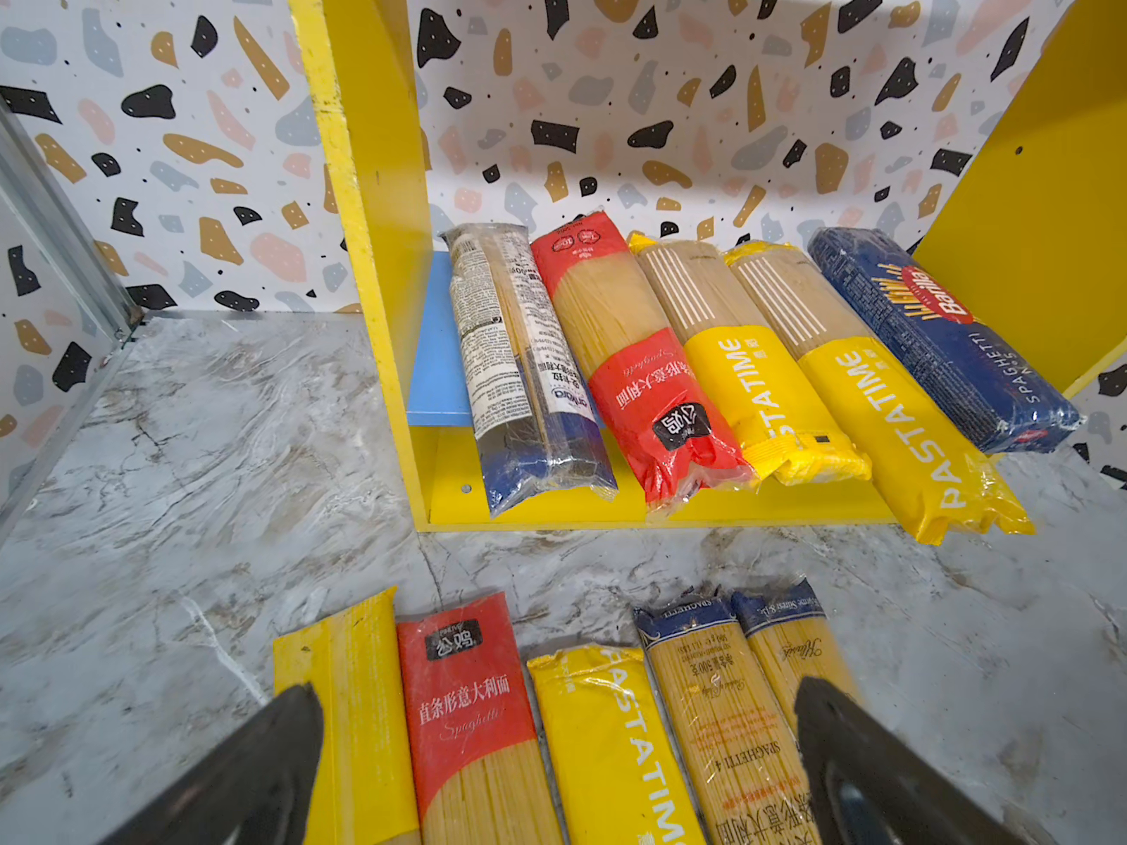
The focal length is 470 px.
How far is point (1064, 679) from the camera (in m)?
0.40
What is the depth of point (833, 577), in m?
0.44
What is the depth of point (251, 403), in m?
0.50
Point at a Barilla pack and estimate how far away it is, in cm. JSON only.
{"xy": [976, 377], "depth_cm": 34.5}
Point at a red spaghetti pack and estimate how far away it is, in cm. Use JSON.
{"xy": [676, 441], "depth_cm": 28.4}
